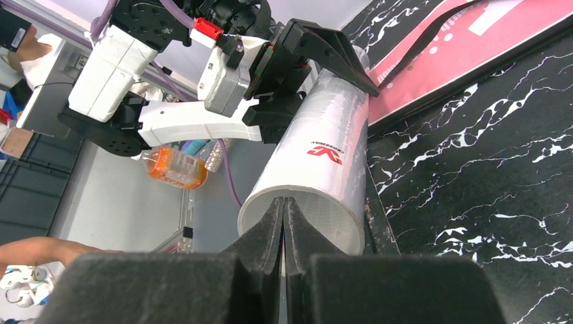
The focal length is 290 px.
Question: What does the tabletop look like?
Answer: Black marble with white veins

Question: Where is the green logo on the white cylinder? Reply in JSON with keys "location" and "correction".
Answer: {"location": "on its side, near the open end", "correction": "the logo is red, not green"}

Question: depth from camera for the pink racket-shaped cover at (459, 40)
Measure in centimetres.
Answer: ~40.0 centimeters

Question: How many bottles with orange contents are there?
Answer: One

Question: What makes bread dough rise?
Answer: Yeast

